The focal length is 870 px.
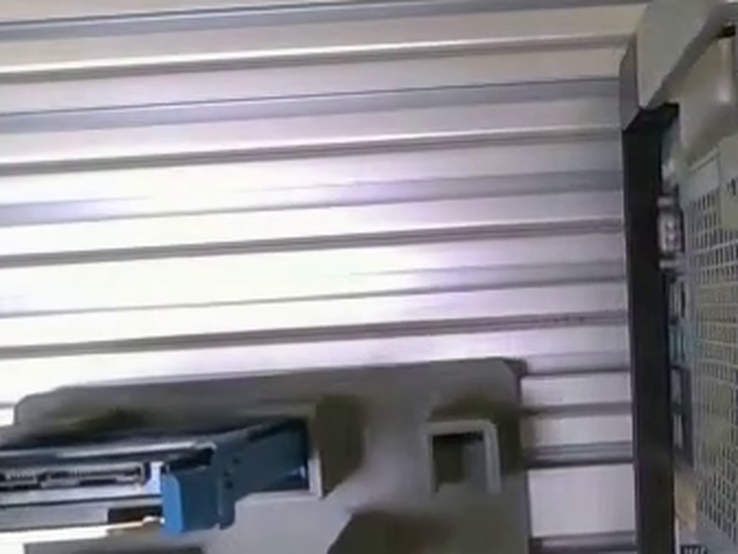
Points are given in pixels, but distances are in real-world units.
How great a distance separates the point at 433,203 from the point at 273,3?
0.111m

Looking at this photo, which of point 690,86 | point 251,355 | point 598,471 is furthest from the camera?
point 251,355

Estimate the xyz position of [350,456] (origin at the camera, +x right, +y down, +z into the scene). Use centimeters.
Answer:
(-0.7, 7.7, 37.4)

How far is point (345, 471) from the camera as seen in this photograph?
14.61 inches

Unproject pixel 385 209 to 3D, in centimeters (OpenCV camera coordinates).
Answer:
(0.8, -2.9, 37.8)

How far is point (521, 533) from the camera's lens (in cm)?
36.1

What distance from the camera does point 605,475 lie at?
1.183 feet

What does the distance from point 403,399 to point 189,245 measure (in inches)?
4.47

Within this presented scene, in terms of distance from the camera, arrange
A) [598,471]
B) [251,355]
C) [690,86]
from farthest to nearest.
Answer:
[251,355] > [598,471] > [690,86]

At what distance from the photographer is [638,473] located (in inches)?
13.46

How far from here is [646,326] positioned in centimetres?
34.3

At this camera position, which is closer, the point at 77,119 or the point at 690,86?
the point at 690,86

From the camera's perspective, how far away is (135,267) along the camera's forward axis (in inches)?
15.51

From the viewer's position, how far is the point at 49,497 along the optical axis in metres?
0.233

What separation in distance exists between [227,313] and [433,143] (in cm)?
11.5

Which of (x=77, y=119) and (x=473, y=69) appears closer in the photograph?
(x=473, y=69)

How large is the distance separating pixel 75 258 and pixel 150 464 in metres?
0.186

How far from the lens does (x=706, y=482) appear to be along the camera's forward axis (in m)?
0.284

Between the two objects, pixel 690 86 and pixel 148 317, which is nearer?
pixel 690 86

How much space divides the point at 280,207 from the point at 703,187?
18.4 cm

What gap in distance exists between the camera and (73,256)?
1.309ft

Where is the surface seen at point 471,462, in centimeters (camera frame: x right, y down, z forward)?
(4.1, 7.5, 34.5)

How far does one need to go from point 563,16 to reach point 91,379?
257 mm
